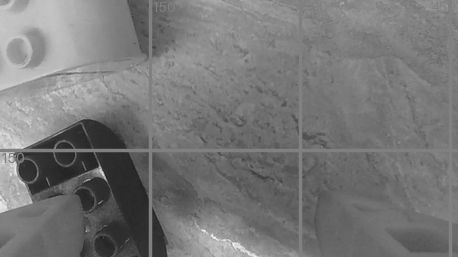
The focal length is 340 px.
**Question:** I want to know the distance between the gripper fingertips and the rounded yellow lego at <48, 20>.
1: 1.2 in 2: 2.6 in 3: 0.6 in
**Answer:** 2

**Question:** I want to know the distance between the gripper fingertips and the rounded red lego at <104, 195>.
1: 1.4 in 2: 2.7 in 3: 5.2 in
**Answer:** 1

